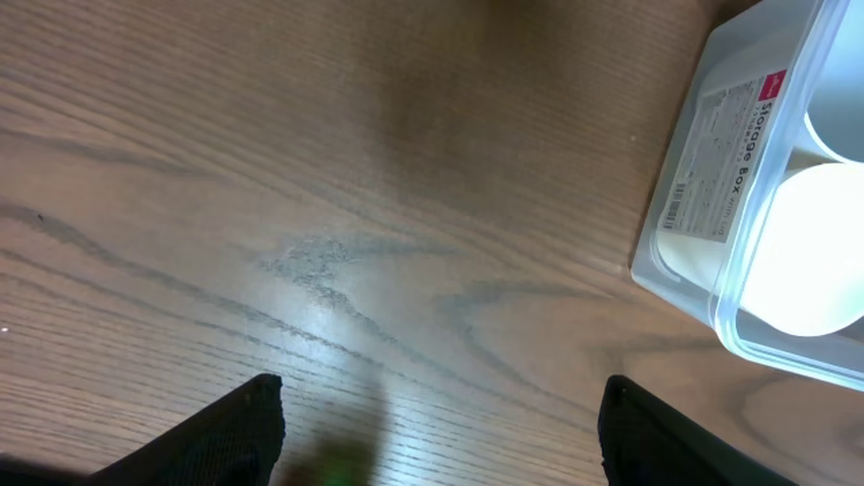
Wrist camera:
The container at pixel (726, 170) is positioned to the gripper's right.
To be level with the container at pixel (726, 170), the gripper must still advance twelve centimetres.
